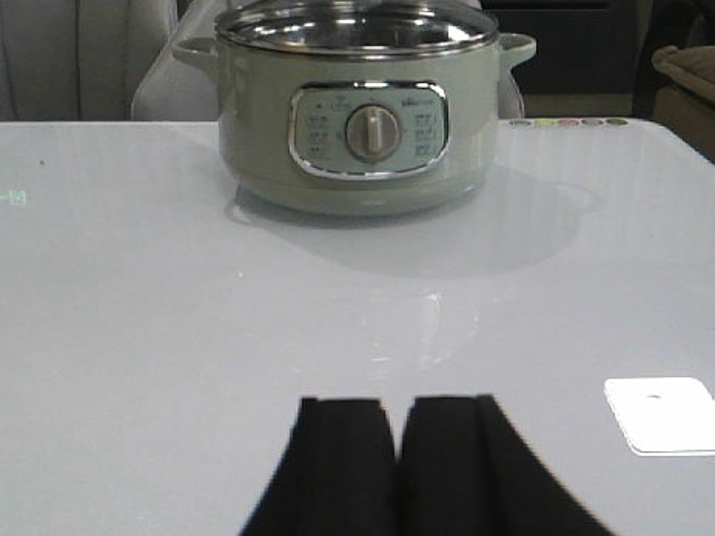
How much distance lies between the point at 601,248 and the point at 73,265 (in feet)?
1.295

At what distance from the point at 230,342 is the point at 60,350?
0.099 meters

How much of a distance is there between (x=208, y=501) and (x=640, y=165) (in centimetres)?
56.7

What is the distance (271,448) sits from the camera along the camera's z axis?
1.253 feet

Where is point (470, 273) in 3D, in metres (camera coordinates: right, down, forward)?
(0.082, 0.004, 0.544)

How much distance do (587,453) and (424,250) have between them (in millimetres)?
238

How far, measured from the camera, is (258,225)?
620 mm

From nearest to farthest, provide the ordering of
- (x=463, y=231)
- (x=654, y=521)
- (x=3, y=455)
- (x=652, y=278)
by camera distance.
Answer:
(x=654, y=521) → (x=3, y=455) → (x=652, y=278) → (x=463, y=231)

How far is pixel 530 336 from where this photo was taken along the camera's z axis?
46.7 cm

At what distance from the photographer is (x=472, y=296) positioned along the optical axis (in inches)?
20.14

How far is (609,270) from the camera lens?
54.7 centimetres

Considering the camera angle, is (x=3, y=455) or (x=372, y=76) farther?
(x=372, y=76)

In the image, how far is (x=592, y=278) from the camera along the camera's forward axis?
537 millimetres

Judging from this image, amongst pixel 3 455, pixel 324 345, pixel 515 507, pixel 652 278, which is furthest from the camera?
pixel 652 278

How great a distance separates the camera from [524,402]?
407 millimetres

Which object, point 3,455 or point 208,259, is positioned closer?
point 3,455

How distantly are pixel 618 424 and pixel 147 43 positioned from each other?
1.161m

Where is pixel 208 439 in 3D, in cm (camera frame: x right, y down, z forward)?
(-7.5, 8.6, 38.9)

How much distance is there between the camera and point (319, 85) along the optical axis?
549 mm

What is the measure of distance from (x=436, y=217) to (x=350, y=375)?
0.770 feet

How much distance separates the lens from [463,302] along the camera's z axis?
505mm

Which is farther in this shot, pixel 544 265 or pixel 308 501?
pixel 544 265

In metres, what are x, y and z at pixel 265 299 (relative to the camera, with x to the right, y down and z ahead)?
(-0.061, 0.021, 0.513)
